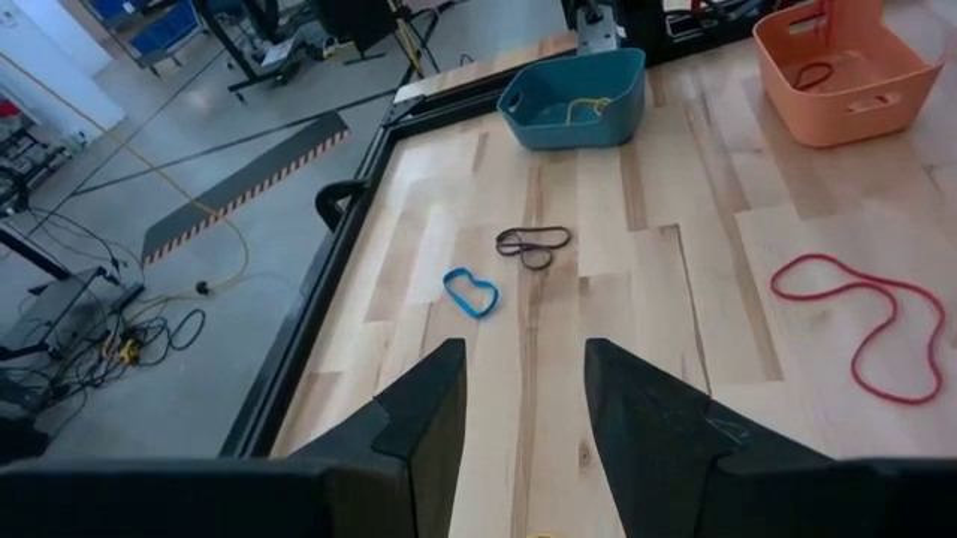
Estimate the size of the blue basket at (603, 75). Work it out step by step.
Real span ≈ 16.1 cm
Opposite edges: (498, 104), (643, 95)
Apparent span = √((643 − 498)² + (104 − 95)²) = 145 px
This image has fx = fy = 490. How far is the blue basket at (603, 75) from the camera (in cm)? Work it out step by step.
Depth = focal length × real span / apparent span = 490 × 16.1 / 145 = 54.4 cm
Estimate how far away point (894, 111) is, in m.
0.372
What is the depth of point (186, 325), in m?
2.220
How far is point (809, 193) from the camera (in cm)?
38.4
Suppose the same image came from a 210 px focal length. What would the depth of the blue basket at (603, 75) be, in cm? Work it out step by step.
Depth = focal length × real span / apparent span = 210 × 16.1 / 145 = 23.3 cm
